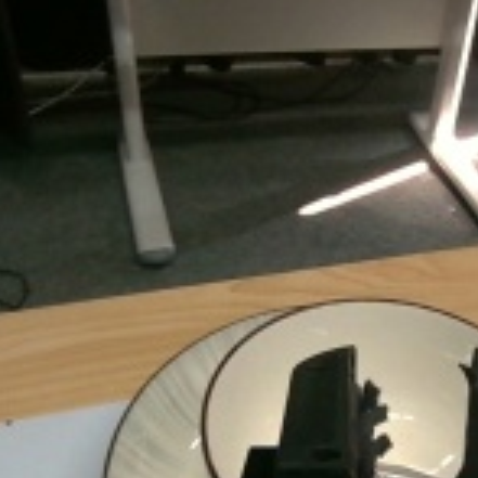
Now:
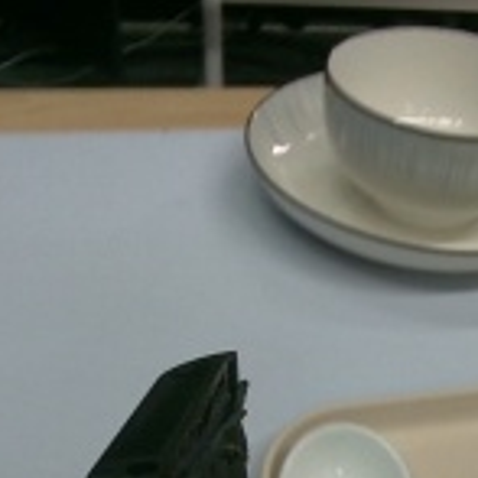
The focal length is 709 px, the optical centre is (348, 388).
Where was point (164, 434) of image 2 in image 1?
on the gripper
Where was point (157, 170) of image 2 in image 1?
out of view
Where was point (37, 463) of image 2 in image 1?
out of view
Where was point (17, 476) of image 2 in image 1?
out of view
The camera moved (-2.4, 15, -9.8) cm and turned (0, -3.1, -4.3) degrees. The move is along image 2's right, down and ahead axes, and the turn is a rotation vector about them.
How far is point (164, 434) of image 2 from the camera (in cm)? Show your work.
In image 1: it moves with the camera, so can't triangulate
Estimated depth ≈ 8.1 cm
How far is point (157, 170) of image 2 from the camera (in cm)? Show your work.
In image 1: out of view, so can't triangulate
Estimated depth ≈ 37.3 cm
